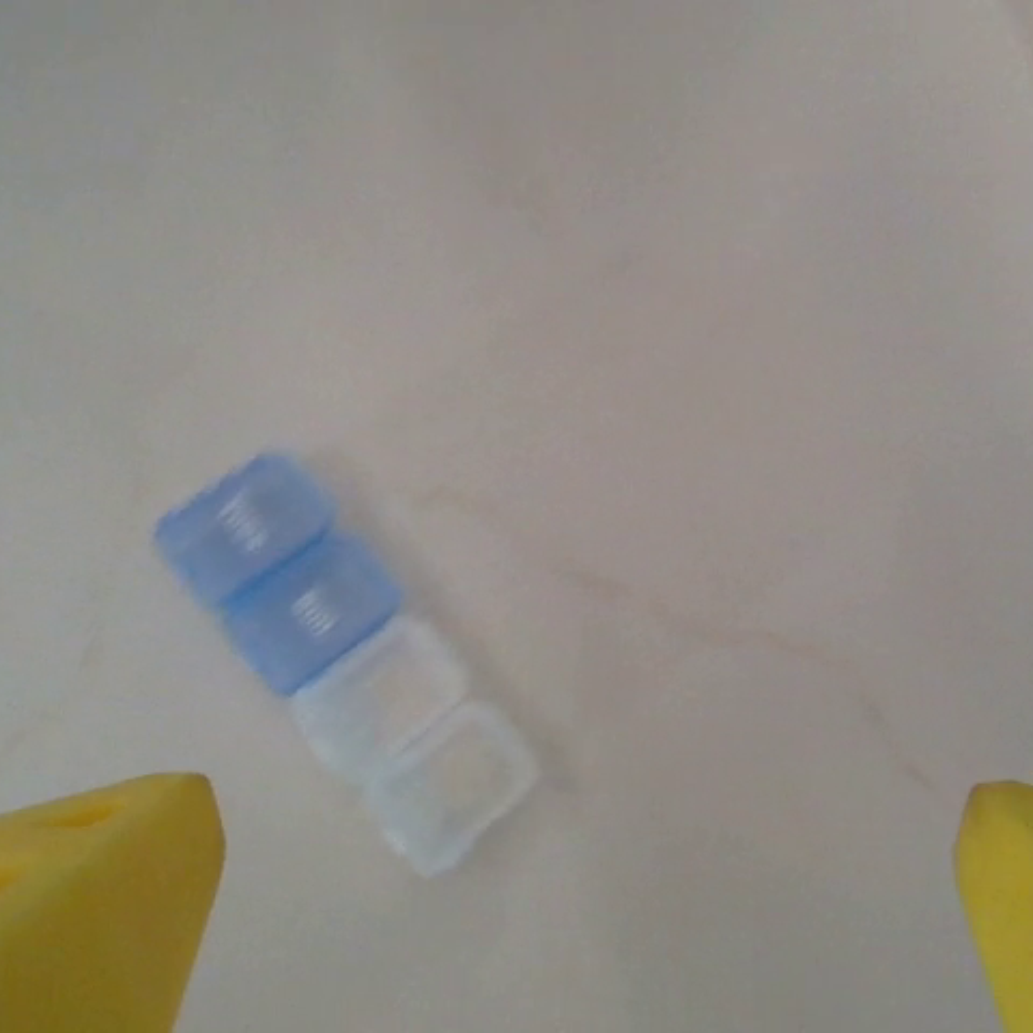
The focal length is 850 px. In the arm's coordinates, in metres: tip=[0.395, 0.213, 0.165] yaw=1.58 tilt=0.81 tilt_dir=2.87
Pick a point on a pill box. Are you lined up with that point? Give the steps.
Pill box: pixel (351, 663)
Going straight down, the gripper lands at: (431, 795)
Error right in the picture ≈ -0.025 m
Error up in the picture ≈ 0.035 m
Picture right, in the arm's axes = (cos(yaw), sin(yaw)) = (cos(1.58), sin(1.58)) = (-0.009, 1.000)
Picture up, in the arm's axes = (-sin(yaw), cos(yaw)) = (-1.000, -0.009)
Move = error right × picture right + error up × picture up = -0.025 × (-0.009, 1.000) + 0.035 × (-1.000, -0.009) = (-0.035, -0.025) m
Target = tip + move = (0.395, 0.213) + (-0.035, -0.025) = (0.360, 0.188) m
Length of the move = √((-0.035)² + (-0.025)²) = 0.043 m
Lined up (within 0.02 m)? 0.043 ≥ 0.02, so no
